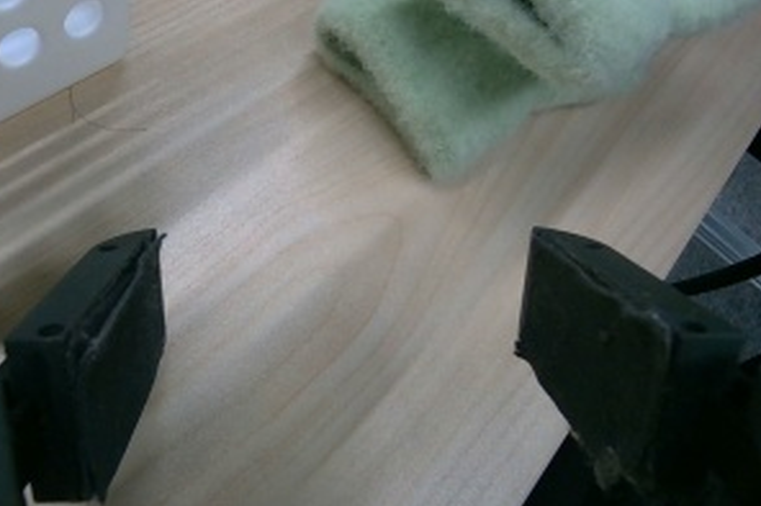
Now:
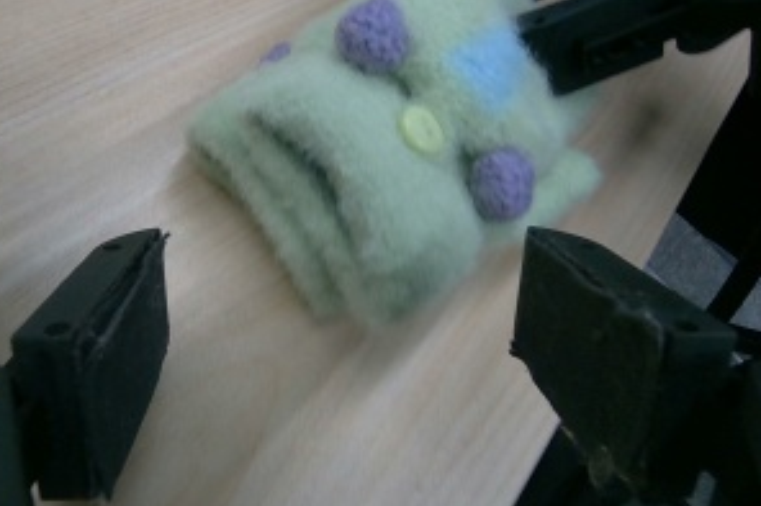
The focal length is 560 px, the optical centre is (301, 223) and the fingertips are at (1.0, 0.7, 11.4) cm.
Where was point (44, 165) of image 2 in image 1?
[192, 61]
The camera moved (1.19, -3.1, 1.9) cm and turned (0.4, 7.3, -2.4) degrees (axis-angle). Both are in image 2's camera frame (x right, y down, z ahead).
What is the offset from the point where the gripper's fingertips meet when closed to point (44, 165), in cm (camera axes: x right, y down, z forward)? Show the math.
In image 1: (192, 61)
Lens distortion: small
Corrected for the turn = (192, 61) rotated by (-0.4, -7.3, 2.4) degrees = (123, 54)
Disparity in y = 54 - 165 = -111 px
Pixels from centre = 54 - 223 = -169 px
Depth = (focal length * move down - pixels from centre * move ahead) / disparity = (560 * (-3.1) - (-169) * 1.9) / (-111) = (-1736 - (-321.1)) / (-111) = -1414.9 / (-111) = 12.7 cm
Right of the camera = (x - centre x) * depth / focal length = (44 - 301) * 12.7 / 560 = -5.8 cm
Down from the camera = (y - centre y) * depth / focal length = (165 - 223) * 12.7 / 560 = -1.3 cm
From the fingertips = (right, down, depth) - fingertips = (-5.8, -1.3, 12.7) - (1.0, 0.7, 11.4) = (-6.8, -2.0, 1.3) cm
Between the fingers? no
